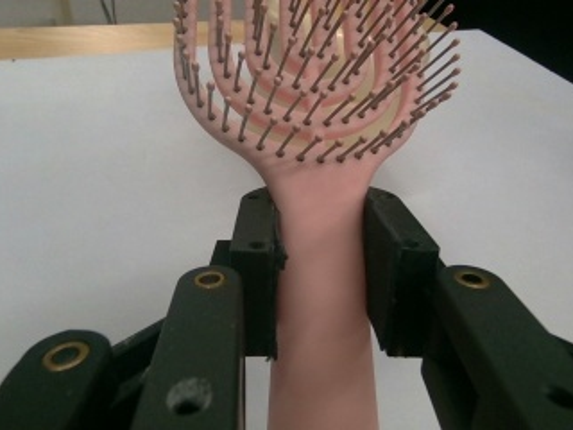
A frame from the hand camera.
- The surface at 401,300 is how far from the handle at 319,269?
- 0.020 meters
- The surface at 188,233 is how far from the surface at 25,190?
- 0.094 meters
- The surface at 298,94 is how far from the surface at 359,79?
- 0.017 meters
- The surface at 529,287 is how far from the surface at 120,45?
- 0.394 meters
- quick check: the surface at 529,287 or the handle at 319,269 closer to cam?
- The handle at 319,269 is in front.
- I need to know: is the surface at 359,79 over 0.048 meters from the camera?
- yes
